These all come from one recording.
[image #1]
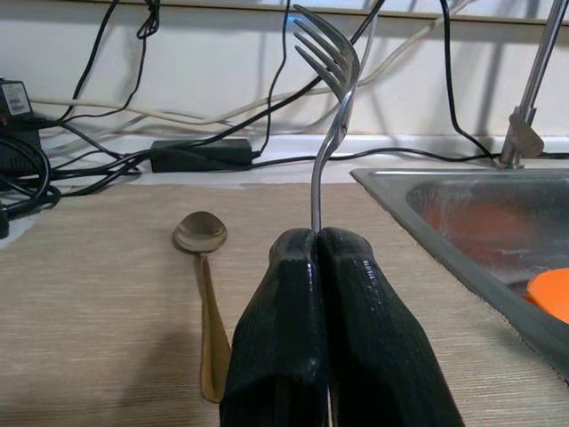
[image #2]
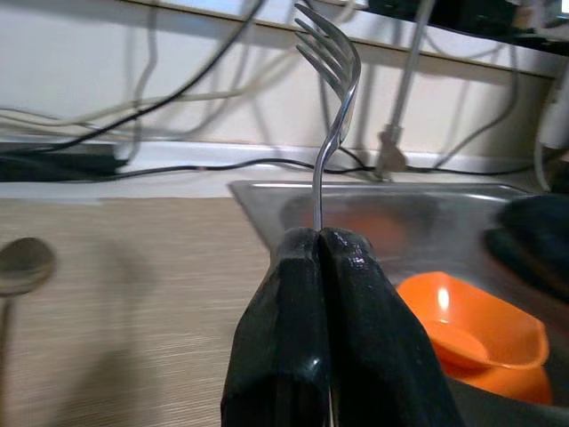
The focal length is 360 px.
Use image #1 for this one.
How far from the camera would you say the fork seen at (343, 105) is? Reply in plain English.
The range from the camera to the fork seen at (343, 105) is 4.9 inches.
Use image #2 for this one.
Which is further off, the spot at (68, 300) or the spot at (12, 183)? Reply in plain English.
Between the spot at (68, 300) and the spot at (12, 183), the greater distance from the camera belongs to the spot at (12, 183).
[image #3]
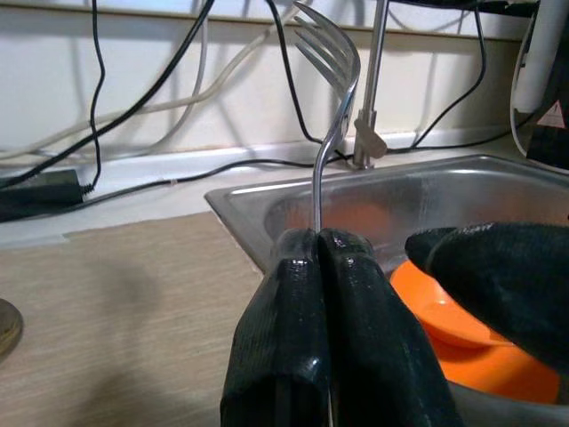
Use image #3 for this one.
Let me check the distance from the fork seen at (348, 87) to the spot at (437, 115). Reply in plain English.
A straight line from the fork seen at (348, 87) to the spot at (437, 115) would be 25.7 inches long.
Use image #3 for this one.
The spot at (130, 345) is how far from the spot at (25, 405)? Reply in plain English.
A string stretched from the spot at (25, 405) to the spot at (130, 345) would measure 2.1 inches.
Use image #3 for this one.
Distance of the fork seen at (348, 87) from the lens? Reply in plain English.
The depth of the fork seen at (348, 87) is 4.8 inches.
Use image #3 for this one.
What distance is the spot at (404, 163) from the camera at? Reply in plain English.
Looking through the camera, the spot at (404, 163) is about 24.3 inches away.
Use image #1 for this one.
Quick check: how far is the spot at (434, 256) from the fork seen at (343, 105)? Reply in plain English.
Straight-line distance, the spot at (434, 256) to the fork seen at (343, 105): 8.0 inches.
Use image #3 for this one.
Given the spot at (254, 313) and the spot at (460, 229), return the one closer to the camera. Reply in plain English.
Measured from the camera, the closer of the spot at (254, 313) and the spot at (460, 229) is the spot at (254, 313).
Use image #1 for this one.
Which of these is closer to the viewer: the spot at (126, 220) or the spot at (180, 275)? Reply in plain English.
Of the spot at (180, 275) and the spot at (126, 220), the one nearer the lens is the spot at (180, 275).
